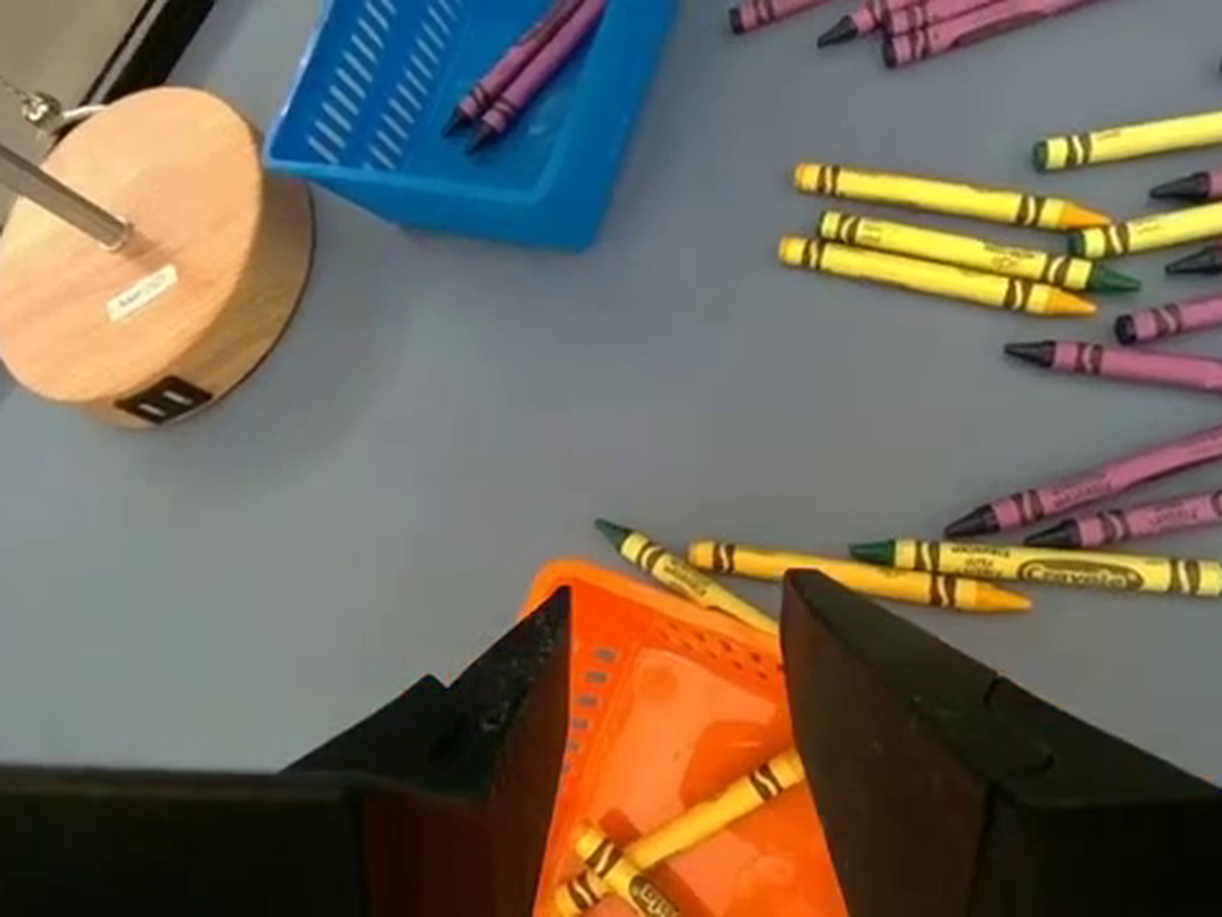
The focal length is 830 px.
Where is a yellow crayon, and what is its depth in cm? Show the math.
Location: (1011, 294)
Endpoints: (779, 248), (1096, 311)
Size in pixels = sqrt((1096 - 779)^2 + (311 - 248)^2) = 323 px
Physical size ≈ 9.2 cm
Distance from the camera = focal length * physical size / size in pixels = 830 * 9.2 / 323 = 23.6 cm
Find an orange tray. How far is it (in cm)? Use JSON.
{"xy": [678, 717], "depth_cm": 24.0}
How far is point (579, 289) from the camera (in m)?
0.29
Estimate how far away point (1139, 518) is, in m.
0.21
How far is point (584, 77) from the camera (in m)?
0.24
